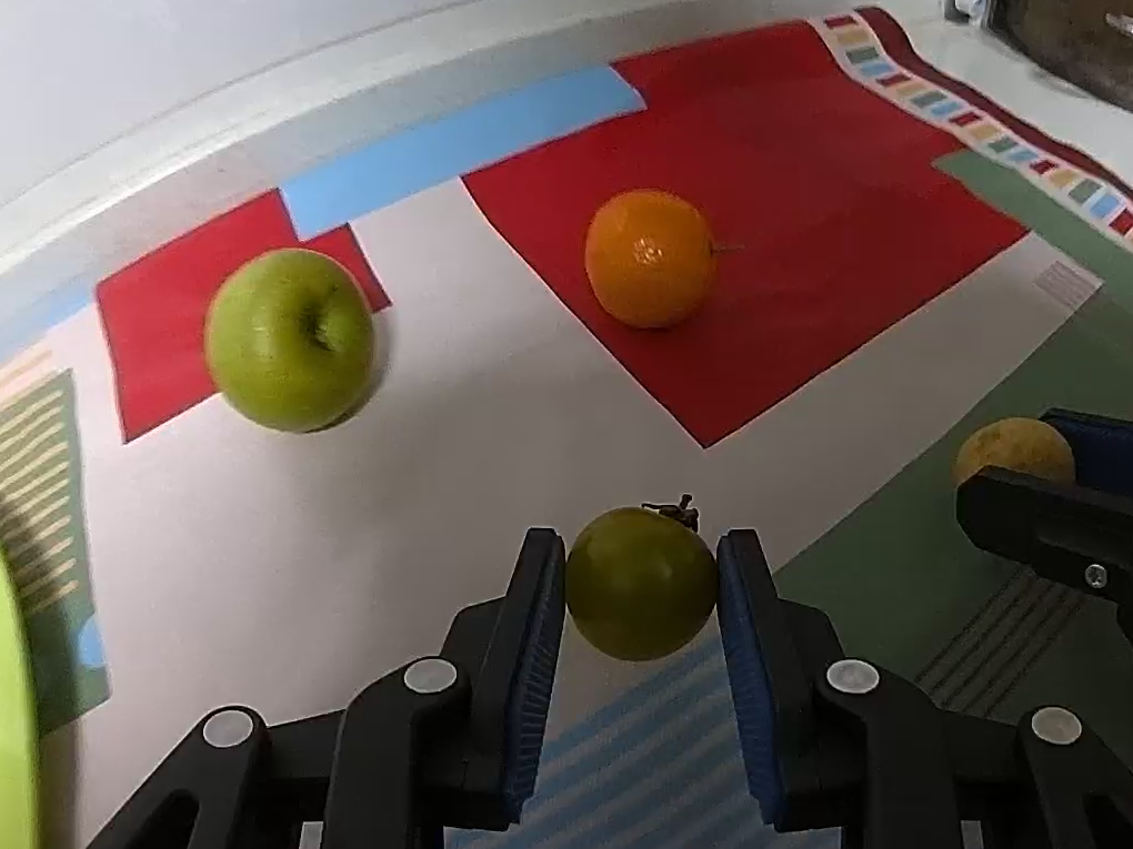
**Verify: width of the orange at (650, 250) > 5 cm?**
no

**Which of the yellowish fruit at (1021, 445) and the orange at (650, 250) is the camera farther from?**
the orange

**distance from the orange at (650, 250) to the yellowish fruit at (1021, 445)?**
roughly 10.9 cm

